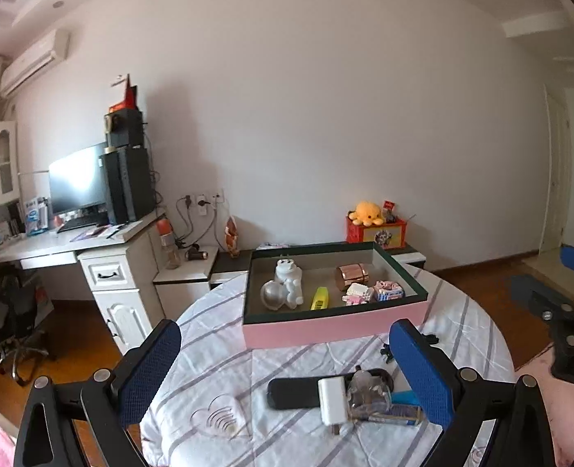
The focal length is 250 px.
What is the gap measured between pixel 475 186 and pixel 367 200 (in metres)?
1.000

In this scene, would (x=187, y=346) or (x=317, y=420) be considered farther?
(x=187, y=346)

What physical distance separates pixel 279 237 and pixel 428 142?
1.187 metres

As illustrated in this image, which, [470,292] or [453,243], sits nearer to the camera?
[470,292]

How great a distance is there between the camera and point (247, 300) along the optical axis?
36.3 centimetres

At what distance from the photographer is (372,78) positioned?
4.172ft

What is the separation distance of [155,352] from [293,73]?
149.5cm

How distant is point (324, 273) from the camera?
517 millimetres

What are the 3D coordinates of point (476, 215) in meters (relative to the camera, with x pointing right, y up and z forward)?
(1.546, 0.174, 1.628)

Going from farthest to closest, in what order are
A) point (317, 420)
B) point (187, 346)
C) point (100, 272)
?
point (100, 272)
point (187, 346)
point (317, 420)

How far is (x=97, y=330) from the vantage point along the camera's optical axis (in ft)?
4.191

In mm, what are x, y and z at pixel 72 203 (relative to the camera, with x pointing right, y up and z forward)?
(-1293, 205, 1111)

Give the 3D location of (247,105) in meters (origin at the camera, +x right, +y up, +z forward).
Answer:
(-0.214, 0.704, 1.254)

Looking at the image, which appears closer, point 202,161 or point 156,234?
point 156,234

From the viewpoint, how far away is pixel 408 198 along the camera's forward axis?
1519mm

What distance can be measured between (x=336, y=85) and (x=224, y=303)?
1.352m

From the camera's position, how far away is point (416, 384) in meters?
0.072

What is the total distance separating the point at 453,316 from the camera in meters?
0.338

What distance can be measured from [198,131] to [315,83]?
71.0 centimetres

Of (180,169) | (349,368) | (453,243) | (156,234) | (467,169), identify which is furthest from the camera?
(453,243)

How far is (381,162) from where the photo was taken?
1.429 meters

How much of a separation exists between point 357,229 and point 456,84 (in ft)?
4.600

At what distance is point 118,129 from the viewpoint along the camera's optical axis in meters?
0.949
